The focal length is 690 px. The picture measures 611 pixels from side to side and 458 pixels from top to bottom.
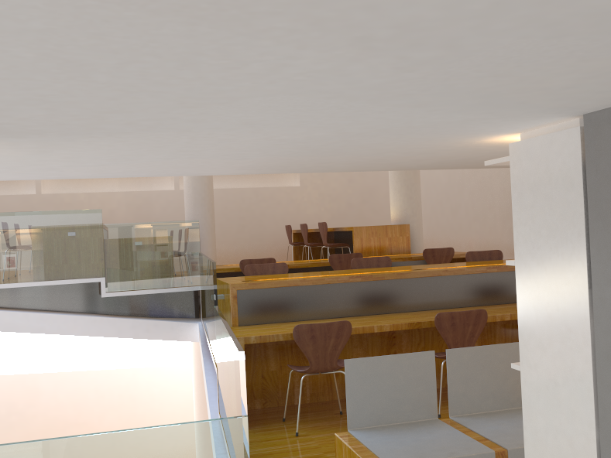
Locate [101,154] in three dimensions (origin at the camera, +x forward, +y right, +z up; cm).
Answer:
(215, -64, 23)

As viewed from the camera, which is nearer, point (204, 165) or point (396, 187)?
point (204, 165)

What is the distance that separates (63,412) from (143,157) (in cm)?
998

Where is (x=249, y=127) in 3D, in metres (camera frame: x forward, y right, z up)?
(1.74, -0.14, 0.26)

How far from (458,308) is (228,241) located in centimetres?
690

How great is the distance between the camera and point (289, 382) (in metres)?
4.61

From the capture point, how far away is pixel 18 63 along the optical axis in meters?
1.02

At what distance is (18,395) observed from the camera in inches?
431

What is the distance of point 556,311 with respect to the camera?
1.95 meters

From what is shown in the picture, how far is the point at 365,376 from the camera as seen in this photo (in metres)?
3.22

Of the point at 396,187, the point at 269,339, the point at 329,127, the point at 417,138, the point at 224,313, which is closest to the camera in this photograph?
the point at 329,127

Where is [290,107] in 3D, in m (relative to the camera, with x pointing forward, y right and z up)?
(1.49, -0.03, 0.26)

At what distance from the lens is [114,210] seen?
447 inches

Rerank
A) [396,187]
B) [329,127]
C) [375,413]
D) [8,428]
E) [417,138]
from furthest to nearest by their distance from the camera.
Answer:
[8,428]
[396,187]
[375,413]
[417,138]
[329,127]

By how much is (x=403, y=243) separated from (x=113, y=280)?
3.58 m

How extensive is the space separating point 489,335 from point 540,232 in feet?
12.0

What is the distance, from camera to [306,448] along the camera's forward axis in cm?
404

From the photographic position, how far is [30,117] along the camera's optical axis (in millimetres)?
1459

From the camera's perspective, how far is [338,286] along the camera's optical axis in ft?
17.1

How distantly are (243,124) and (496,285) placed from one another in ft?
14.1

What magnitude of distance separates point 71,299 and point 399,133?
6.60 meters

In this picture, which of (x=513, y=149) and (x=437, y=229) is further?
(x=437, y=229)

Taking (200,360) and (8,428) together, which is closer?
(200,360)
